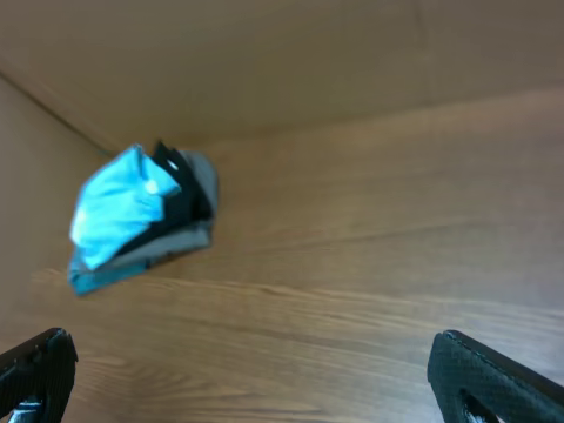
**Please report the distance between the lens and the cloth at (120, 201).**
76.3 cm

**I'm wondering whether the cloth at (120, 201) is less wide than 10 cm. (Y/N)**
N

